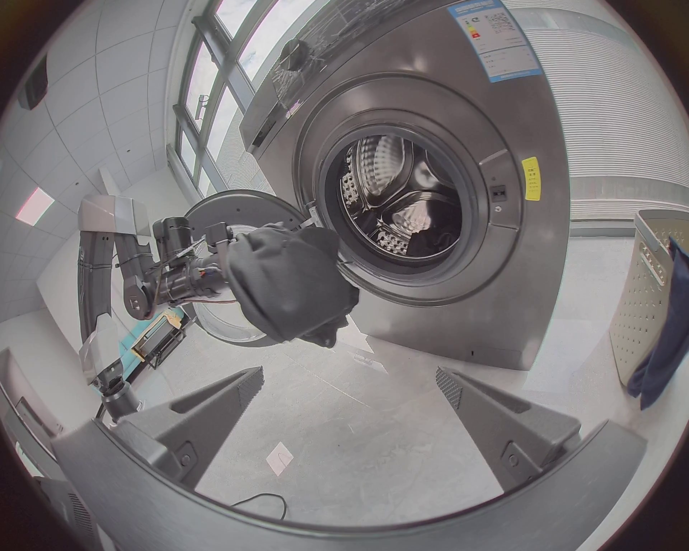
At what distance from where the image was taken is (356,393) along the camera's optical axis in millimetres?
543

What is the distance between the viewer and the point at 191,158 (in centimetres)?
223.4

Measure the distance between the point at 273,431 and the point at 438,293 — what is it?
0.713 metres

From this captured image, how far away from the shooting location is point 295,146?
0.332 meters

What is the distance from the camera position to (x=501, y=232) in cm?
21.7

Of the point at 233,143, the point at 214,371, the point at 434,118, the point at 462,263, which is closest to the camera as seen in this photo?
the point at 434,118

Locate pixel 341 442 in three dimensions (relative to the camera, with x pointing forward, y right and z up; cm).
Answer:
(42.0, -1.0, -48.1)

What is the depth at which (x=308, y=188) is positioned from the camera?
1.329ft

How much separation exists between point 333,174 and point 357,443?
2.237 ft

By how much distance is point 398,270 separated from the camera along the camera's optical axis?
430 millimetres

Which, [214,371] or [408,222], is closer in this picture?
[408,222]

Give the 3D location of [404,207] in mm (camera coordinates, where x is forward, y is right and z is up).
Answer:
(598, 205, 229)

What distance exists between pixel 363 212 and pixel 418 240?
268 mm

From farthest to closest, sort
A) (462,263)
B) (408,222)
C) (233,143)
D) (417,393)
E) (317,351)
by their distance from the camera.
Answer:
(233,143) > (317,351) > (408,222) > (417,393) > (462,263)

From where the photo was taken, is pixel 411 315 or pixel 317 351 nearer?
pixel 411 315

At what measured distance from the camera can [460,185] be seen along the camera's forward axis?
0.710ft

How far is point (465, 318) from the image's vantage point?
35.5 centimetres

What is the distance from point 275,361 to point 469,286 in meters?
0.892

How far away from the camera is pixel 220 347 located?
124.6 centimetres

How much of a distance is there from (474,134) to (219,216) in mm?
502

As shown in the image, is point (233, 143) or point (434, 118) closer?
point (434, 118)

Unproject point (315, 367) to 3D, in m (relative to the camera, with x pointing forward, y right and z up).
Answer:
(0.709, -0.118, -0.379)

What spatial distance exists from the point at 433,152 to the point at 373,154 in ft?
1.317
